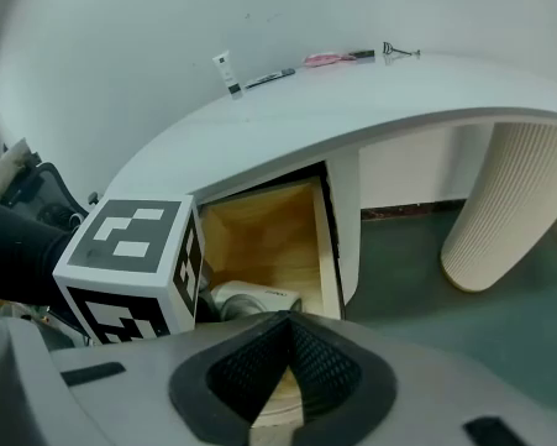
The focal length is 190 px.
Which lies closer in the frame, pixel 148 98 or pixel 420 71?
pixel 420 71

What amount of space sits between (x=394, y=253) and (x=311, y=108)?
2.615 ft

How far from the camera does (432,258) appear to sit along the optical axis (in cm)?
65.7

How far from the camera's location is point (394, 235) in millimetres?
795

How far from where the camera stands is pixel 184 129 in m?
0.323

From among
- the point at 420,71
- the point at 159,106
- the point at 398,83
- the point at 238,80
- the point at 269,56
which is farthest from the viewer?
the point at 159,106

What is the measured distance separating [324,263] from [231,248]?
10.07 inches

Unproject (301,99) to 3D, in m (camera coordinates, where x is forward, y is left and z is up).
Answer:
(0.196, -0.026, 0.146)

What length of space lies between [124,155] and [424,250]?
156.7 cm

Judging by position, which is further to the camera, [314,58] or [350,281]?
[350,281]

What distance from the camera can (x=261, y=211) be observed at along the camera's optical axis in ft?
1.158

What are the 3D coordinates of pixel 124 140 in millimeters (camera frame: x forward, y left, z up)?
(758, 788, 418)

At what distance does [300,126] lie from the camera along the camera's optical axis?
0.134 meters

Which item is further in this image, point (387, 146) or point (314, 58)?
point (387, 146)

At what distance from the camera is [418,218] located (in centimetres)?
80.0

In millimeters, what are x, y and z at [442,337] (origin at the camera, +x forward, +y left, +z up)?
(469, -586, -417)

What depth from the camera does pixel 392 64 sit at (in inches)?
10.14

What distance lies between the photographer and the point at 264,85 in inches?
15.32

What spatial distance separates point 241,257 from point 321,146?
311 millimetres

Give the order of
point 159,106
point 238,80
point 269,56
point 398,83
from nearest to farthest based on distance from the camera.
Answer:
point 398,83 → point 269,56 → point 238,80 → point 159,106

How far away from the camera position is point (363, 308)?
25.63 inches

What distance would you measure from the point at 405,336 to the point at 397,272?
262 mm

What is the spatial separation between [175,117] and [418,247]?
1.187 metres
